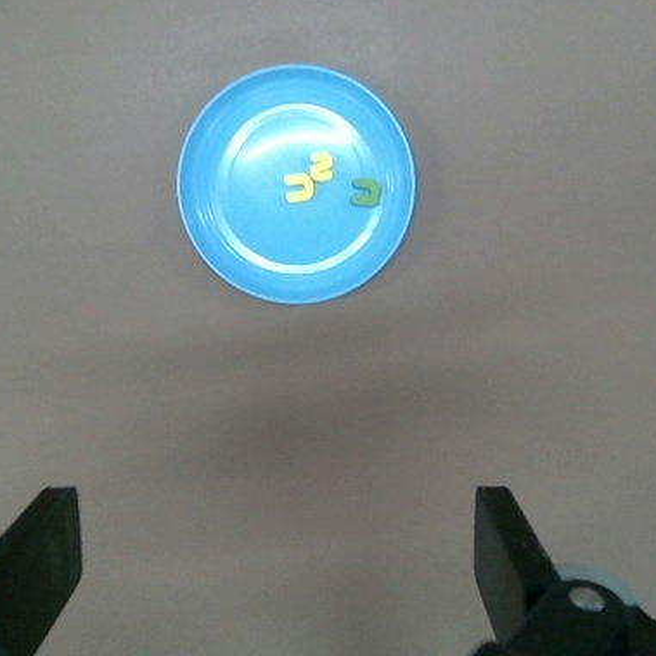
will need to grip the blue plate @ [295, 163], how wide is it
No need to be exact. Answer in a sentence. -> The estimated width of the blue plate @ [295, 163] is 20cm.
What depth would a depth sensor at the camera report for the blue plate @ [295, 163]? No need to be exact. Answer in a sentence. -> The camera sees the blue plate @ [295, 163] at a depth of 57cm.
